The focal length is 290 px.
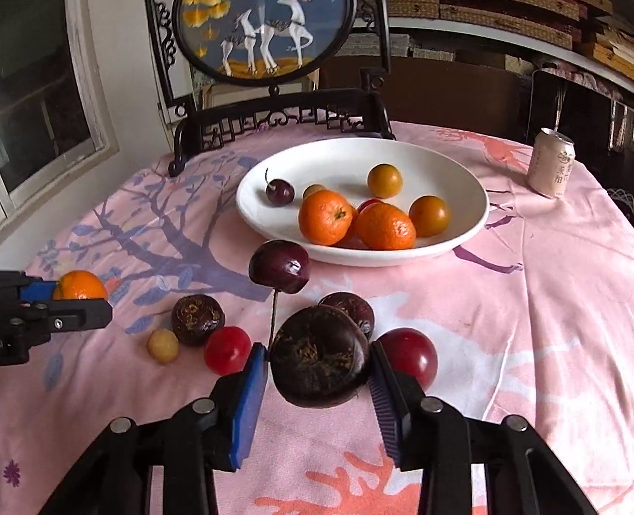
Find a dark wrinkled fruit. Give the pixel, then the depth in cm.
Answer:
[321, 357], 10.6 cm

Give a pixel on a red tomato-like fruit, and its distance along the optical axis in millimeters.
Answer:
(228, 349), 162 millimeters

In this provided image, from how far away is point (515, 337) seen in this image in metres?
0.166

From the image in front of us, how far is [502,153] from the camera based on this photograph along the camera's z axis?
1.412 ft

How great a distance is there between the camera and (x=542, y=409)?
12.1 centimetres

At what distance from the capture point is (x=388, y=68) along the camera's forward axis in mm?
414

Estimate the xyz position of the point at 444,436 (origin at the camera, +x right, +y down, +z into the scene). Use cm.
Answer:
(3.3, 4.6, 6.0)

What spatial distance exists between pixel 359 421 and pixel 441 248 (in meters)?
0.128

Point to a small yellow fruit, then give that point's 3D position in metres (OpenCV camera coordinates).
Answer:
(162,346), at (-0.104, 0.058, 0.171)

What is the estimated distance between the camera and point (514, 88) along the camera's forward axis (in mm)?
748

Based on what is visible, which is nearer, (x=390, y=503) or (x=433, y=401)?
(x=433, y=401)

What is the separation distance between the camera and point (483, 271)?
8.57 inches

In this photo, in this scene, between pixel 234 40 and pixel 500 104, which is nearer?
pixel 234 40

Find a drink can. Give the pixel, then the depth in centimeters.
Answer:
(552, 162), 28.2 centimeters

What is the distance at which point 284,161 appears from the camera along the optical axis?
0.354m

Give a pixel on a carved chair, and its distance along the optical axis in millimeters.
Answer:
(275, 117), 484 millimeters

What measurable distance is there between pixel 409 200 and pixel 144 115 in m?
1.378

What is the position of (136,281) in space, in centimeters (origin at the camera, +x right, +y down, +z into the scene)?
(-17.7, 2.1, 24.8)

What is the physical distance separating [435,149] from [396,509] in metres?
0.485

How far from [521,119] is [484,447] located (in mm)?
1159

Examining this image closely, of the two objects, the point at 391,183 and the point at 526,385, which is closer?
the point at 526,385

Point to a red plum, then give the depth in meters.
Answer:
(411,355), 0.137 meters

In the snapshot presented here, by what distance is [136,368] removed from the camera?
0.175 metres
